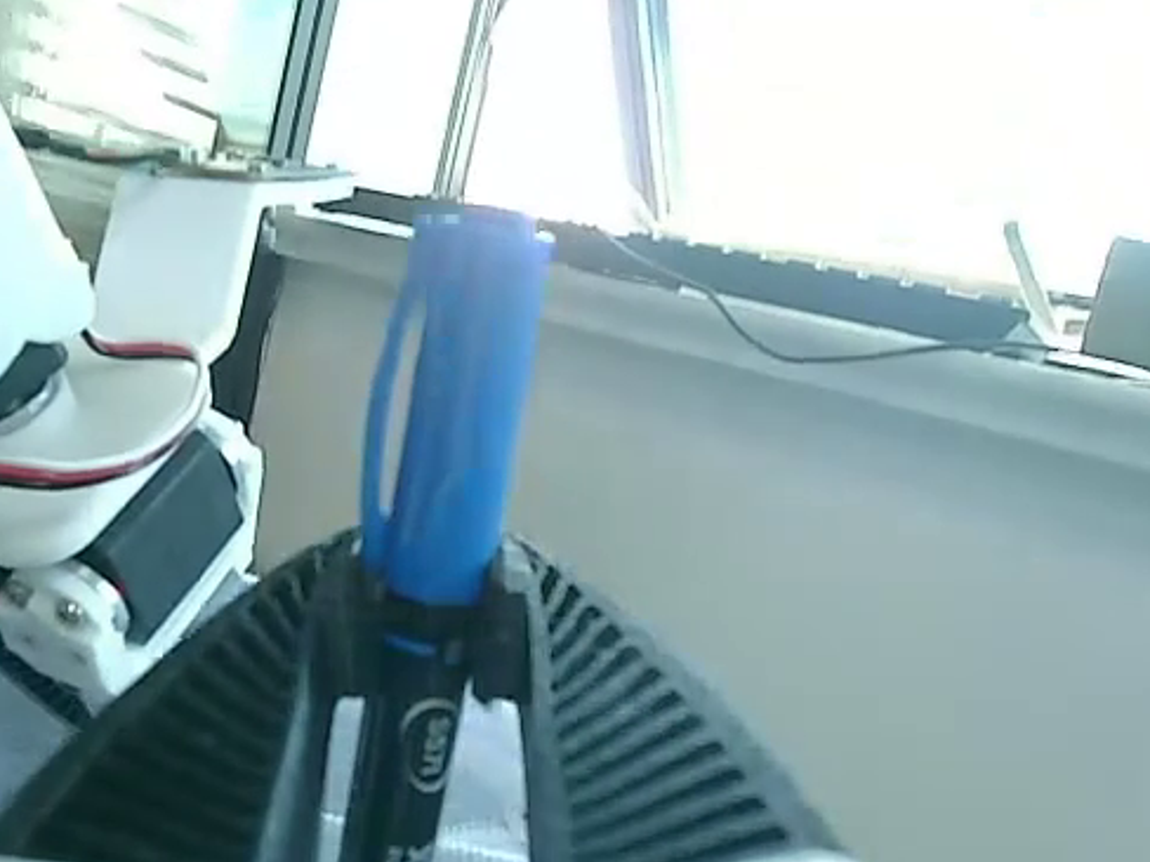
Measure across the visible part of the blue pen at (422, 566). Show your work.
Real size ~ 1.5 cm
Opposite edges: (361, 555), (486, 578)
Size in the image = sqrt((486 - 361)**2 + (578 - 555)**2) = 127 px
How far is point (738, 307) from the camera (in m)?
0.529
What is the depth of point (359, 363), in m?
0.727
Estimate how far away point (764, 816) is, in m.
0.084
